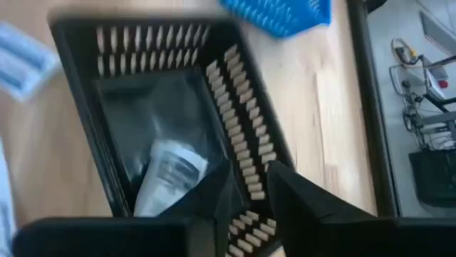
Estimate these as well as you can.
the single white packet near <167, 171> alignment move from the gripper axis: 0.053 m left / 0.030 m down
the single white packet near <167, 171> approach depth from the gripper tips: 0.047 m
